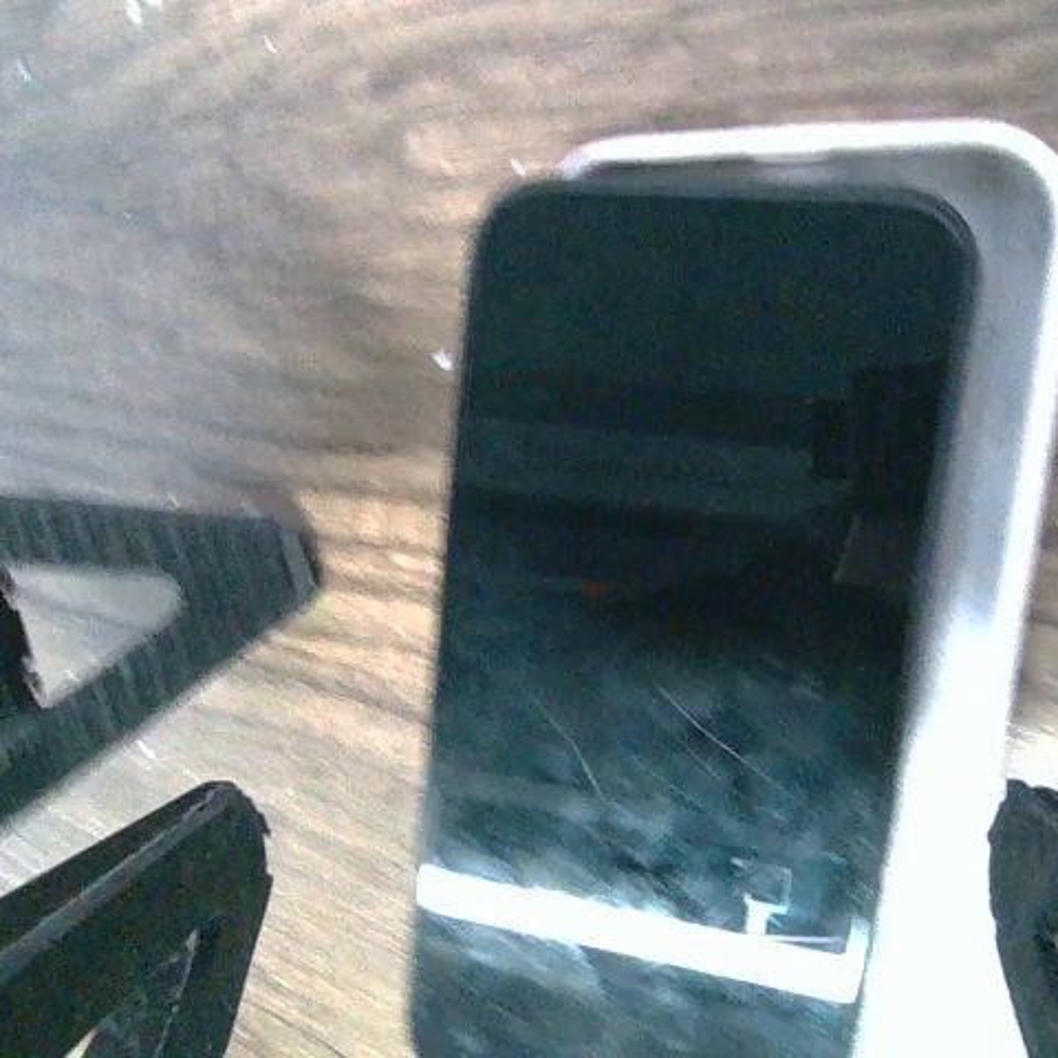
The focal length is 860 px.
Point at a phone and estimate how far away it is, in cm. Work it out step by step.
Position in the image: (708, 373)
Opposite edges: (443, 603), (905, 644)
Size in pixels = sqrt((905 - 443)^2 + (644 - 603)^2) = 464 px
True size ≈ 6.8 cm
Distance = focal length * true size / size in pixels = 860 * 6.8 / 464 = 12.6 cm
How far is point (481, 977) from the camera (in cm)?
13.8
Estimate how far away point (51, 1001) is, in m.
0.062
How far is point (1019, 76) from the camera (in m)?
0.110
